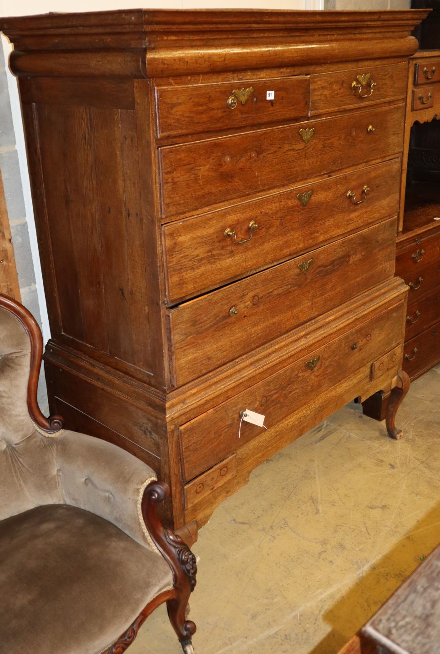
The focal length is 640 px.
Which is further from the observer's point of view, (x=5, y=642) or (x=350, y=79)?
(x=350, y=79)

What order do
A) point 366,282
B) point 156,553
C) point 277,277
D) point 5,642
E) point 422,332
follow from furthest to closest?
point 422,332
point 366,282
point 277,277
point 156,553
point 5,642

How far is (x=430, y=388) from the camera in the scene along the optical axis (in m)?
3.41

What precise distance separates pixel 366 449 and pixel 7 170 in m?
1.92

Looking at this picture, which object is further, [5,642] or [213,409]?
[213,409]

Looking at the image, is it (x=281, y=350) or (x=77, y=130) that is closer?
(x=77, y=130)

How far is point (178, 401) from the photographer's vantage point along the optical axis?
6.18 ft

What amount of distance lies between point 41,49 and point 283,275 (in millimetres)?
985

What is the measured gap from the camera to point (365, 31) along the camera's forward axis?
2109 millimetres

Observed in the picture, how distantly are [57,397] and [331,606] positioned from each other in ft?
3.84

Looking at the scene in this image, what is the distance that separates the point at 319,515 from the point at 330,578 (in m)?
0.33

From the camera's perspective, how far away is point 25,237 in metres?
2.21

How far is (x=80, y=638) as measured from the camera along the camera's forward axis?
147cm

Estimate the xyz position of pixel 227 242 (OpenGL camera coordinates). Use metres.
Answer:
(0.02, 0.25, -1.88)

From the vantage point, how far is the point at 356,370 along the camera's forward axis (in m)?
2.61

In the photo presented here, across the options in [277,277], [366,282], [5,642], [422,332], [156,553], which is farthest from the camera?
[422,332]

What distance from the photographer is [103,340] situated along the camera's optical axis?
204 cm

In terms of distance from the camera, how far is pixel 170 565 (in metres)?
1.74

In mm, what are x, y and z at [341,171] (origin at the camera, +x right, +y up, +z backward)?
(422, 541, -2232)

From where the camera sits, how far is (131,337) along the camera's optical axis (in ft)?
6.32

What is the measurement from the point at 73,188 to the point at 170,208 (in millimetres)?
372

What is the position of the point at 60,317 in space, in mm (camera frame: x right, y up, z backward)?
(-539, 34, -2176)

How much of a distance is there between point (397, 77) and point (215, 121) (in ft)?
3.21
